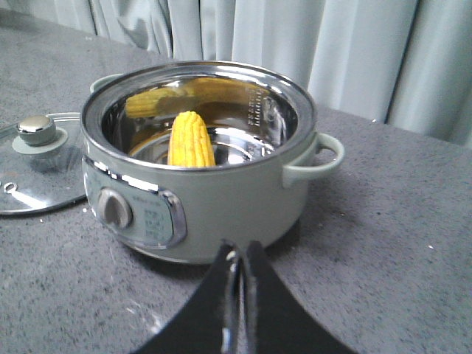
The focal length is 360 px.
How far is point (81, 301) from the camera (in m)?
0.337
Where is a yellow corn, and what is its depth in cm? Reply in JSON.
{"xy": [190, 141], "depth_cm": 38.9}
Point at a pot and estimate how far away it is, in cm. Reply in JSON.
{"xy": [237, 199], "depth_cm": 30.1}
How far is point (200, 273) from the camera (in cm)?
36.4
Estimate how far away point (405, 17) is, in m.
0.520
